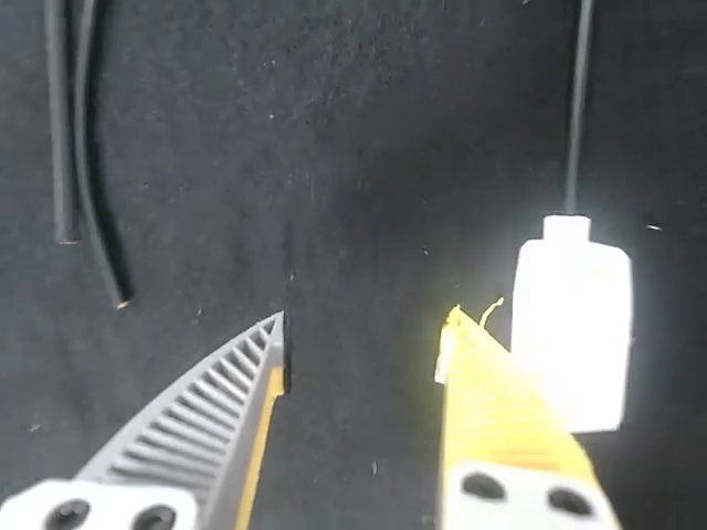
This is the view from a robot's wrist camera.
3D distance between the spot at pixel (560,55) and the spot at pixel (452,354) ... 0.085 m
the white outlet block at pixel (573,331) distance to camera ... 0.150 m
farther of the spot at pixel (703,364) and the spot at pixel (560,55) ... the spot at pixel (703,364)
dist the white outlet block at pixel (573,331) to the spot at pixel (693,218) ... 0.046 m
the spot at pixel (358,120) depth estimate ... 0.141 m
the spot at pixel (452,354) camera range ... 0.112 m
real distance the spot at pixel (703,364) to the spot at pixel (267,339) ... 0.135 m
